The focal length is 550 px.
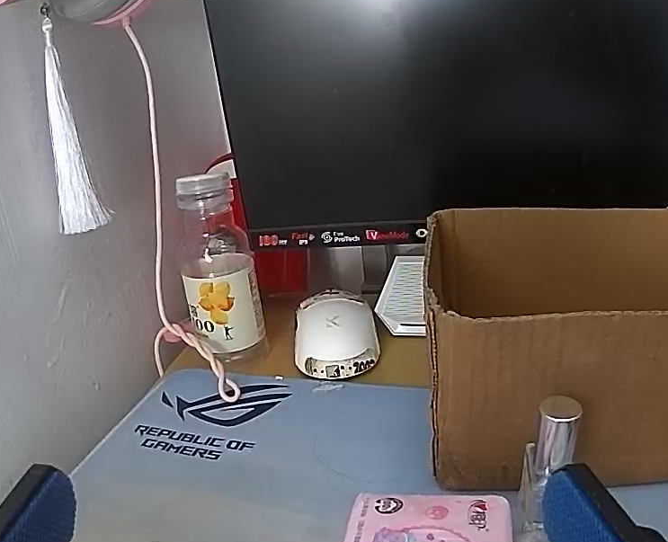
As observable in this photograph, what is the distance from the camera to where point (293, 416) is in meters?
0.355

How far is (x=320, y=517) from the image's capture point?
0.267 m

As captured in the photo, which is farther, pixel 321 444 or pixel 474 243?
pixel 474 243

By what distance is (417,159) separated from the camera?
358 mm

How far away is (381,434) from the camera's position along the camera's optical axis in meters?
0.328

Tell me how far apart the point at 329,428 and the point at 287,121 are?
202 millimetres

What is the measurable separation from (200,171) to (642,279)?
0.406 meters

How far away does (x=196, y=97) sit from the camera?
52.4cm

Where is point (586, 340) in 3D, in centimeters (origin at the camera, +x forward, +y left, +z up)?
(21.6, -10.7, -2.8)

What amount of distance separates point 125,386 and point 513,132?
0.352m

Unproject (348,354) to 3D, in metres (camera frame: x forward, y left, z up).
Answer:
(0.393, -0.010, -0.059)

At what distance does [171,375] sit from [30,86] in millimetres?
244

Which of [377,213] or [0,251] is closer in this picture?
[0,251]

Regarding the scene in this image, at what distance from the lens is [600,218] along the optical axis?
342 mm

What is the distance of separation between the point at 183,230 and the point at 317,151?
12.5 centimetres

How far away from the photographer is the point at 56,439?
349 mm

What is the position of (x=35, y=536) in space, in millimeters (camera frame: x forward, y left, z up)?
(78, 52, -45)

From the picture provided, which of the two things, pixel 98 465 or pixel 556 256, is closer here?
pixel 98 465

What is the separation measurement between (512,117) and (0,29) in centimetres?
34.0

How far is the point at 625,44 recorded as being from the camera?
297mm

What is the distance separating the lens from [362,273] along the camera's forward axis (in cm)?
56.7
